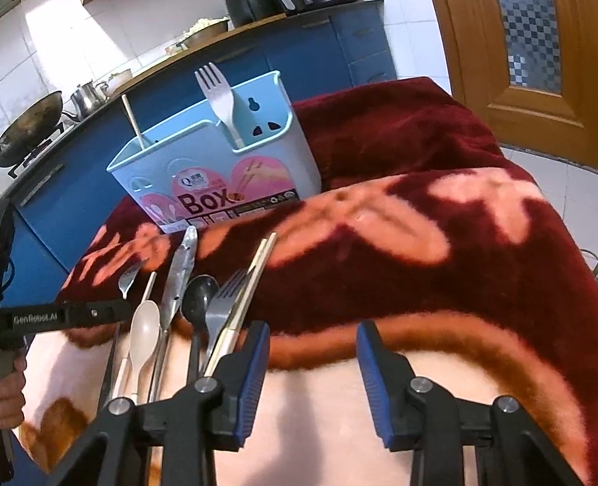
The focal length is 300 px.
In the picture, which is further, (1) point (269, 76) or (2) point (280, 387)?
(1) point (269, 76)

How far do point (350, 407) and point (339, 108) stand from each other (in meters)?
0.403

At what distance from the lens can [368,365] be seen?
0.095 m

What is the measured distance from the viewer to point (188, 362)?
166 millimetres

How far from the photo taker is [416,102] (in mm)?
328

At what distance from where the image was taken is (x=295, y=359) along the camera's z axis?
5.87 inches

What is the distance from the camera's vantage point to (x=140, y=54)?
3.094ft

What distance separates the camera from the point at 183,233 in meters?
0.302

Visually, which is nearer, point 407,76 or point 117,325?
point 117,325

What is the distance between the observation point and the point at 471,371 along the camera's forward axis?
109mm

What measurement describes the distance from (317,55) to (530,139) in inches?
39.97

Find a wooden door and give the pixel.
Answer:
[524, 12]

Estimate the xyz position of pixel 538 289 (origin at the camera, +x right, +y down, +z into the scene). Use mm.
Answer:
(127, 24, 120)

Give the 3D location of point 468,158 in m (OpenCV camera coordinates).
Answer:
(0.149, -0.077, 0.228)

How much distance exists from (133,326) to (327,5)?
141.6cm

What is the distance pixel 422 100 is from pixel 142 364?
0.409 metres

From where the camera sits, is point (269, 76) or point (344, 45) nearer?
point (269, 76)

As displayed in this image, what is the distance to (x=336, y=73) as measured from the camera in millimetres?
1058

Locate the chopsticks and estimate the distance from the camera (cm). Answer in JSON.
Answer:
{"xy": [257, 271], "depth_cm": 20.4}
